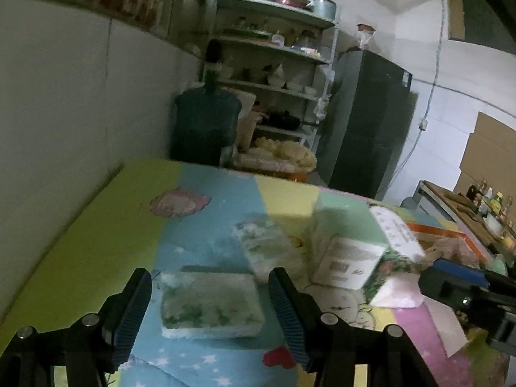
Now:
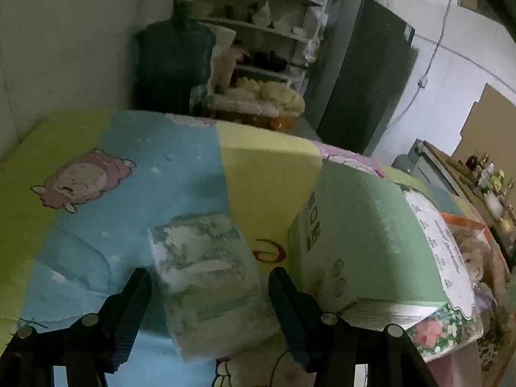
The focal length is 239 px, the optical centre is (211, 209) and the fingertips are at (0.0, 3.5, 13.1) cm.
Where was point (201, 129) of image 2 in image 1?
[246, 178]
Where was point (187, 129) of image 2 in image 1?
[236, 177]
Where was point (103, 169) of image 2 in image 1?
[190, 199]
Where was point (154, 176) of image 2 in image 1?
[223, 205]
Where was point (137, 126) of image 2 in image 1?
[203, 175]
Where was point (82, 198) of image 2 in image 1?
[182, 213]
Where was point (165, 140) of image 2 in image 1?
[224, 184]
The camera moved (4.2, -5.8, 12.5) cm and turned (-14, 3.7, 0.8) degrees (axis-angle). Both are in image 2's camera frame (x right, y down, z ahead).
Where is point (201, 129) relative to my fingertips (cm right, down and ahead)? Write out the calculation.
Same point in image 1: (246, 178)
Lens distortion: small
With the camera's turn undone = (246, 178) rotated by (14, -3.7, -0.8) degrees = (231, 115)
Shift in x = 231 − 201 = 30 px
Pixels from centre = 231 − 211 = 20 px
Depth = (focal length × move right − pixels from centre × move ahead) / shift = (239 × 4.2 − 20 × 12.5) / 30 = (1003.8 − 250) / 30 = 753.8 / 30 = 25.1 cm
Right of the camera ≈ -1.1 cm
Down from the camera ≈ -8.7 cm
From the fingertips = (right, down, depth) − fingertips = (-1.1, -8.7, 25.1) − (0.0, 3.5, 13.1) = (-1.1, -12.2, 12.0) cm
Between the fingers? no
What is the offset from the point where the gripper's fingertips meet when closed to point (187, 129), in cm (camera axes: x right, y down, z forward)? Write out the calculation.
Same point in image 1: (236, 177)
Lens distortion: small
With the camera's turn undone = (236, 177) rotated by (14, -3.7, -0.8) degrees = (221, 114)
Shift in x = 221 − 187 = 34 px
Pixels from centre = 221 − 211 = 10 px
Depth = (focal length × move right − pixels from centre × move ahead) / shift = (239 × 4.2 − 10 × 12.5) / 34 = (1003.8 − 125) / 34 = 878.8 / 34 = 25.8 cm
Right of the camera ≈ -2.8 cm
Down from the camera ≈ -9.0 cm
From the fingertips = (right, down, depth) − fingertips = (-2.8, -9.0, 25.8) − (0.0, 3.5, 13.1) = (-2.8, -12.5, 12.7) cm
Between the fingers? no
